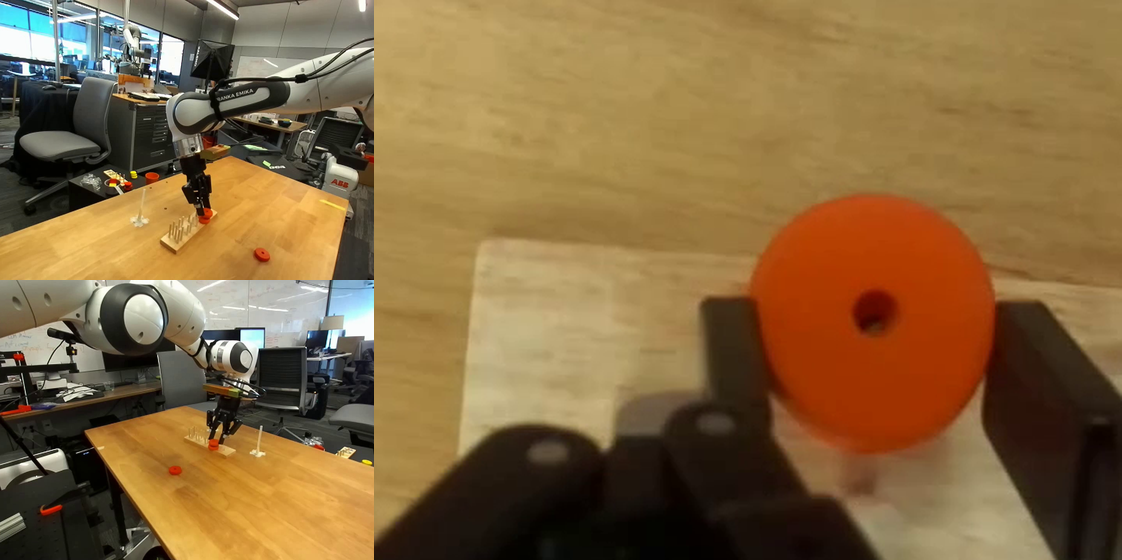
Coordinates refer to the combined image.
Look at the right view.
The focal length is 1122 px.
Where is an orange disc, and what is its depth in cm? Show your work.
Pixel: (875, 262)
Edge pixels: (846, 198), (913, 448)
Apparent size = sqrt((913 - 846)^2 + (448 - 198)^2) = 259 px
Actual size: about 3.7 cm
Distance from the camera = focal length * actual size / apparent size = 1122 * 3.7 / 259 = 16.0 cm
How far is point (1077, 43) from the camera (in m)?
0.216
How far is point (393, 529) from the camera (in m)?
0.106
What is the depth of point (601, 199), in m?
0.204
